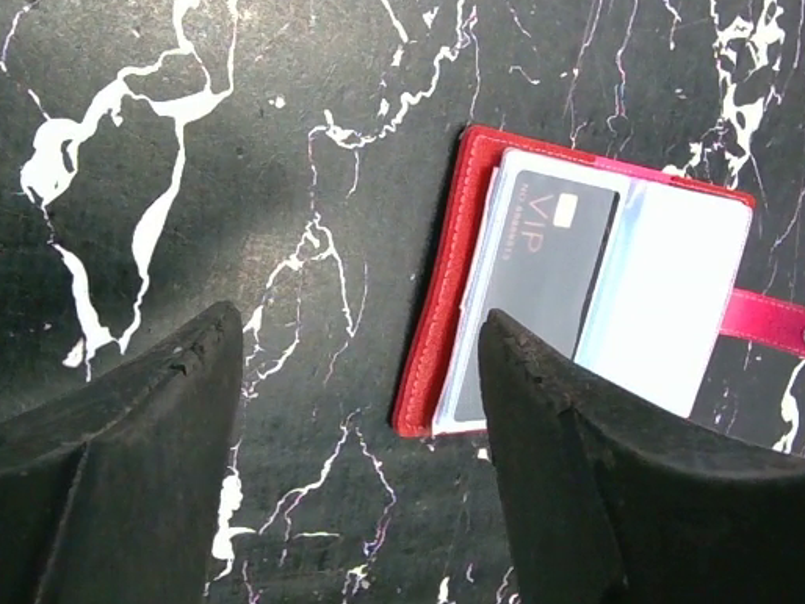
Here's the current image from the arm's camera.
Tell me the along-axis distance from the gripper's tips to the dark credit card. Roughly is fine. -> 7 cm.
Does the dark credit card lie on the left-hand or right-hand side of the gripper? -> Right.
